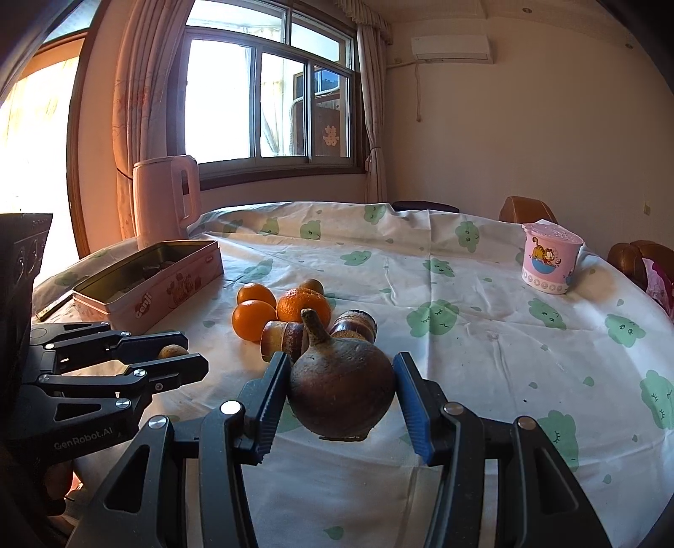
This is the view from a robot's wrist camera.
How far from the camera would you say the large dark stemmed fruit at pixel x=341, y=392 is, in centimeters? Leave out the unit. 9.0
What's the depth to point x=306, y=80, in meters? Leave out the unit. 1.509
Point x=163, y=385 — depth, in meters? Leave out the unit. 0.110
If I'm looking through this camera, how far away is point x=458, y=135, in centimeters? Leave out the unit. 191.0
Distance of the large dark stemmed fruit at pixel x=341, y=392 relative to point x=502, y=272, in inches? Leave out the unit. 14.0
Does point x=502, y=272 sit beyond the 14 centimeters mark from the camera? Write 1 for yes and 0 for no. 1
